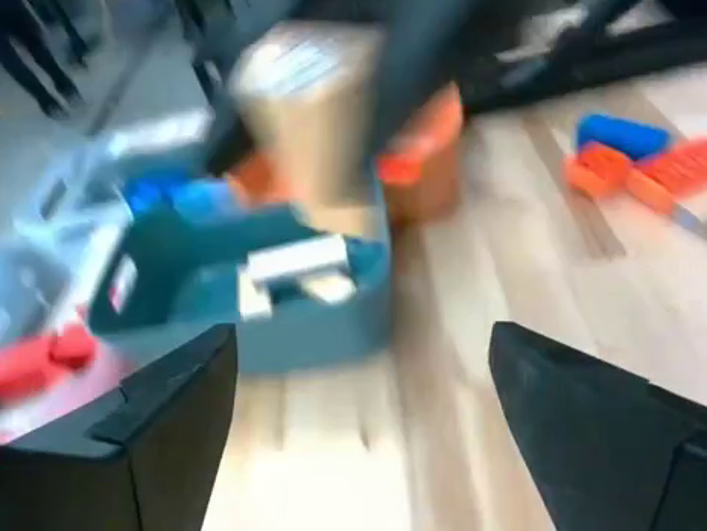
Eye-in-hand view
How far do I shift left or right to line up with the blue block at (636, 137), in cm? right: 23.6 centimetres
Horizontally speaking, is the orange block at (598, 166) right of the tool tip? yep
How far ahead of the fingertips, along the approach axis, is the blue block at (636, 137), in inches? about 11.6 inches
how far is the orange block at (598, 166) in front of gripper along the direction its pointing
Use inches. about 11.1 inches
